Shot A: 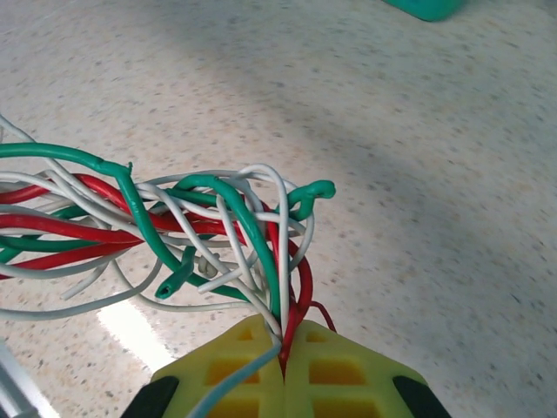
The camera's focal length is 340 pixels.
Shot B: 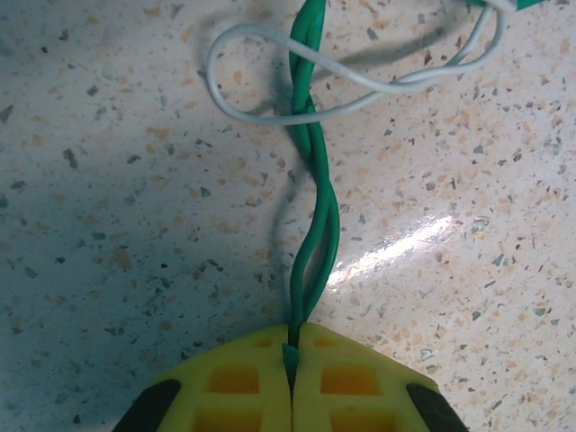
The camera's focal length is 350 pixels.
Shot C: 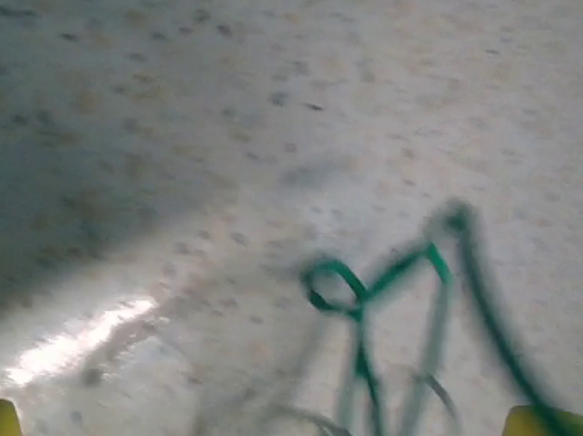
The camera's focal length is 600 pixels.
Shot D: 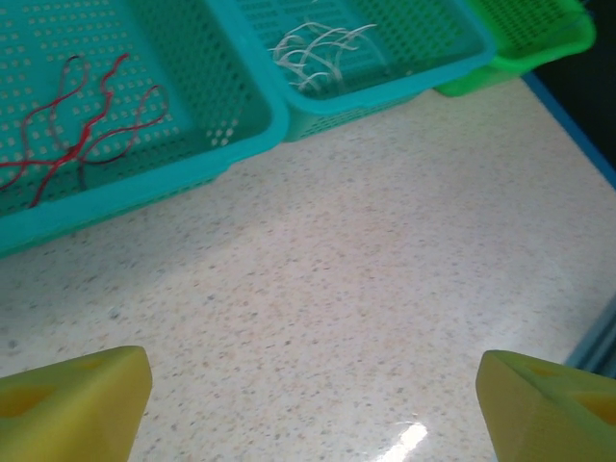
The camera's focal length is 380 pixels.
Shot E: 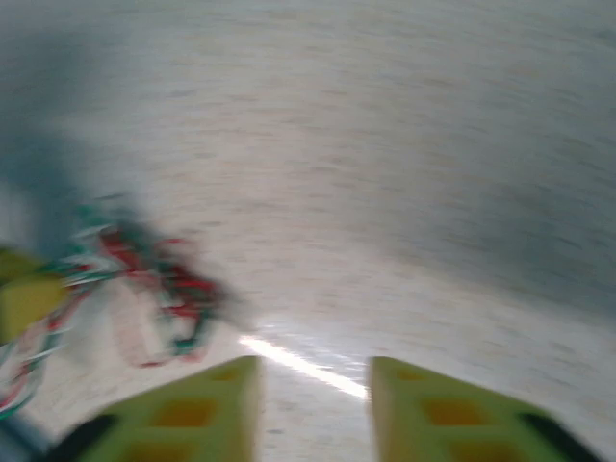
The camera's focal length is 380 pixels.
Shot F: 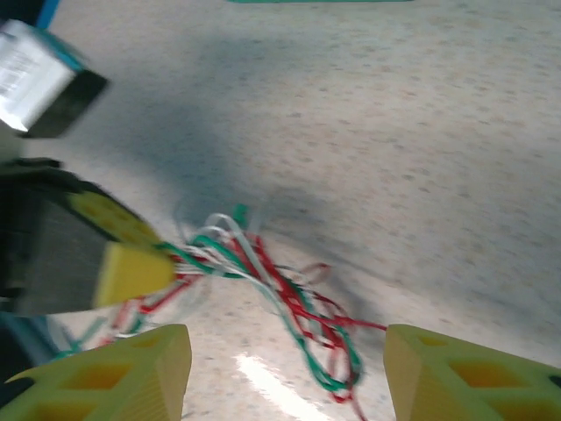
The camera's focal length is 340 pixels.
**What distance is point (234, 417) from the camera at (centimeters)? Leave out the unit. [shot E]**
6.4

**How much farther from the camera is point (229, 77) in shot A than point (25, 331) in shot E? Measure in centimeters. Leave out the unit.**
4.4

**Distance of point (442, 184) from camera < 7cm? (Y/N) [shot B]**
N

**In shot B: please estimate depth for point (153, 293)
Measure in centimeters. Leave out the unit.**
8.4

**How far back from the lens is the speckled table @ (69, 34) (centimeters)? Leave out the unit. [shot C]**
9.7

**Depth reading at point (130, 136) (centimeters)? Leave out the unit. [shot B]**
7.6

